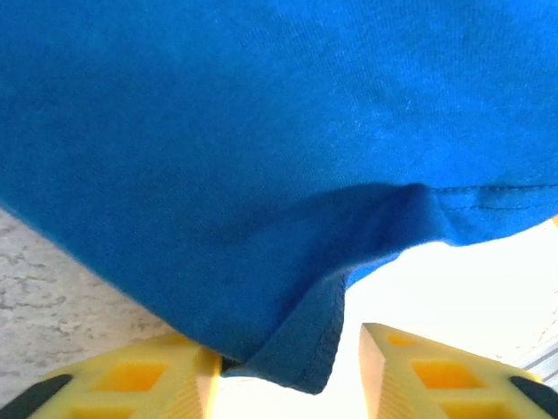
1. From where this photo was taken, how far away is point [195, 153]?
Somewhere near 7.5 cm.
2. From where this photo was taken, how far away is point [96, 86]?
Somewhere near 6.6 cm.
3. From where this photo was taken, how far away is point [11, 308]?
Somewhere near 7.4 cm.
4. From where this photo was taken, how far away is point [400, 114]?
Somewhere near 8.9 cm.
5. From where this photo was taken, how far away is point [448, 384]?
Somewhere near 7.1 cm.
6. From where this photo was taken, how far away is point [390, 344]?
Somewhere near 7.6 cm.
